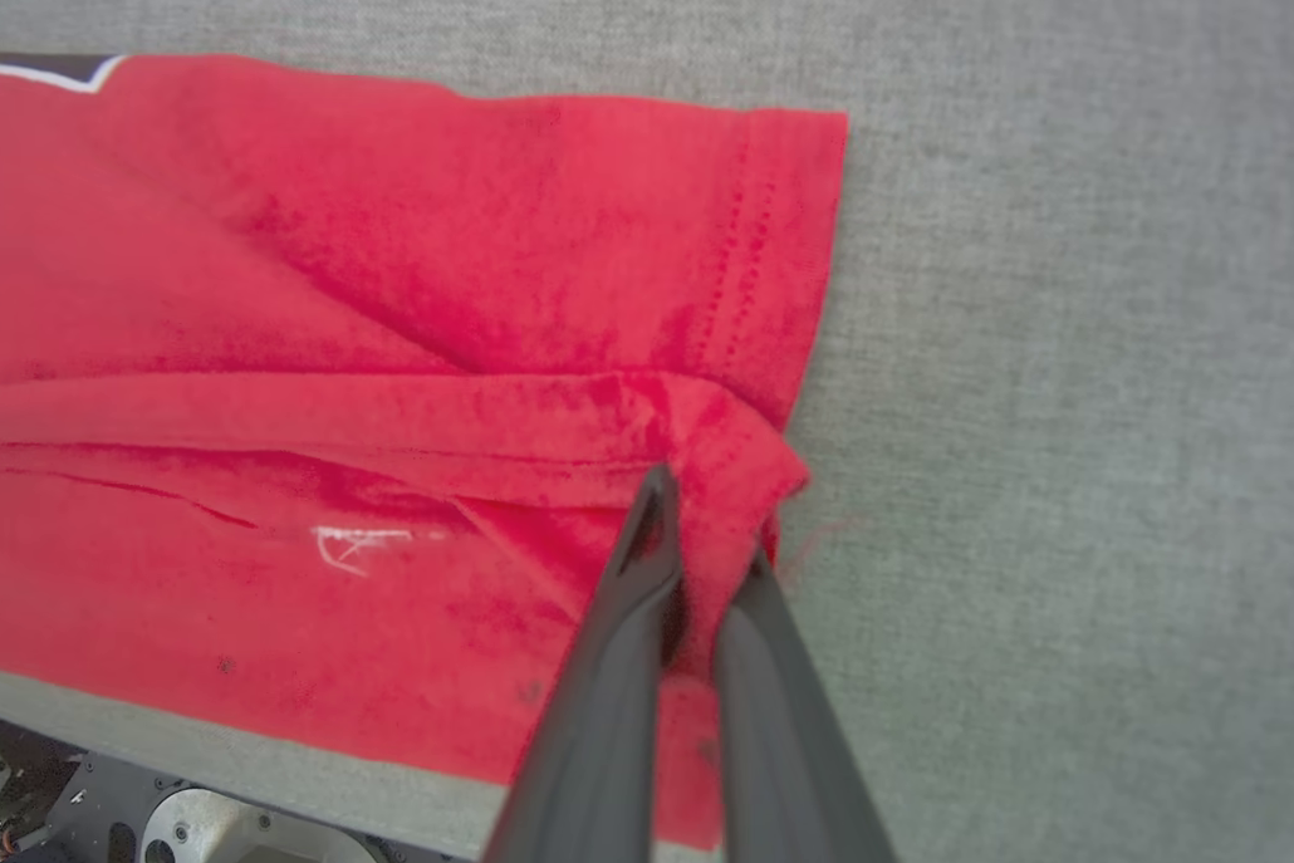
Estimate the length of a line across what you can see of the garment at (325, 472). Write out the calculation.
Actual size ≈ 14.0 cm
Edges: (300, 742), (363, 78)
Size in pixels = √((363 − 300)² + (742 − 78)²) = 667 px
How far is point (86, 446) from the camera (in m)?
0.128
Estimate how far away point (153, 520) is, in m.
0.130
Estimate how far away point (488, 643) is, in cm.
12.2
